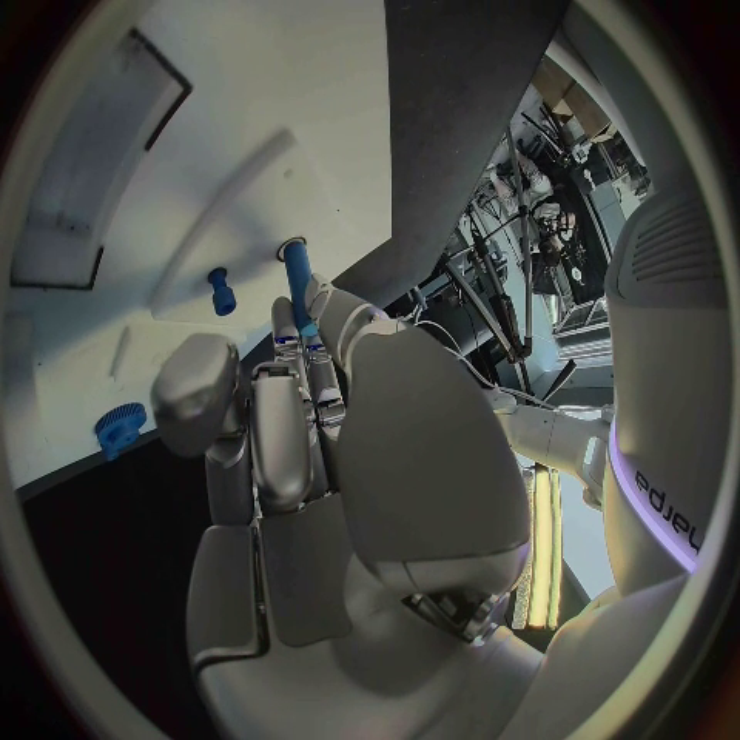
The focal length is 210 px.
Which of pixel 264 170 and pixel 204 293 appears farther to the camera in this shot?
pixel 204 293

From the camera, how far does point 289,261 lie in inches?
4.78

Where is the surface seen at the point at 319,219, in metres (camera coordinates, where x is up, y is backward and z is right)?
(0.084, -0.129, -0.031)

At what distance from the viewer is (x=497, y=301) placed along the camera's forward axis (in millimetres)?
618

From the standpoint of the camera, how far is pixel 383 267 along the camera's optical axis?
0.31 metres

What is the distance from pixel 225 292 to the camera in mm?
98

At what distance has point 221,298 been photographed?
0.315 feet

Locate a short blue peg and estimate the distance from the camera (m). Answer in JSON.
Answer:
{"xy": [221, 289], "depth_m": 0.097}

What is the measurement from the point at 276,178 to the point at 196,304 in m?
0.09

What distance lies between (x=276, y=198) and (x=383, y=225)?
0.421 ft

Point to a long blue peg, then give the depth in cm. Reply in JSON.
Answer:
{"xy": [296, 285], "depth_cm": 12.2}

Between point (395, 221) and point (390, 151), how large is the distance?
0.310 ft

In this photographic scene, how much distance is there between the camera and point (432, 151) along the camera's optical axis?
126 mm

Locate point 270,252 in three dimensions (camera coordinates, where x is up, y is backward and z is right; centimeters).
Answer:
(6.3, -12.2, -6.2)

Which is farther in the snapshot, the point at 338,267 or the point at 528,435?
the point at 528,435

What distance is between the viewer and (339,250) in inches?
7.19

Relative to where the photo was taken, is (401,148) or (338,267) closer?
(401,148)

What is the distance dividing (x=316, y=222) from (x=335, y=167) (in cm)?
3.8

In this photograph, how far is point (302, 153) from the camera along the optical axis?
78mm
